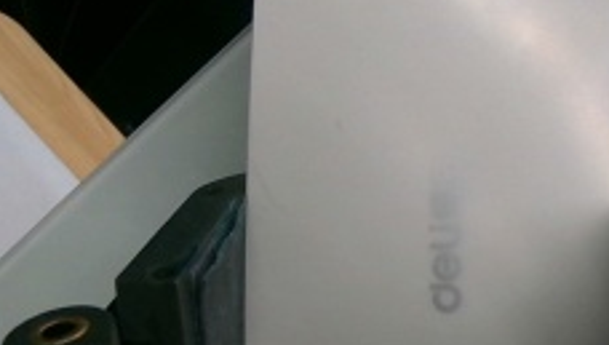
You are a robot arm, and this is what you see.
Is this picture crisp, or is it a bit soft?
It is rather soft and blurry, with uneven lighting across the pale surface.

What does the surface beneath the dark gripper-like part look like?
It looks like a smooth, pale grey-green panel with a straight slanted edge.

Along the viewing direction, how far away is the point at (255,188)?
9.0 centimetres

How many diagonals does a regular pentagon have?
A regular pentagon has five diagonals.

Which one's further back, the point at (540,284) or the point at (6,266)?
the point at (6,266)

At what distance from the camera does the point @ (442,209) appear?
8.5 centimetres

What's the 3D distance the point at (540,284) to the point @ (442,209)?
1.9 centimetres

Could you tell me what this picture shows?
It shows a close-up of a pale, smooth object with faint grey lettering covering much of the view, beside a dark mechanical part, with a pale panel and a light wood-coloured strip behind.

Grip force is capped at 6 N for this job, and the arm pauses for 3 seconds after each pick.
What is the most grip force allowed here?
The grip force is capped at 6 N.

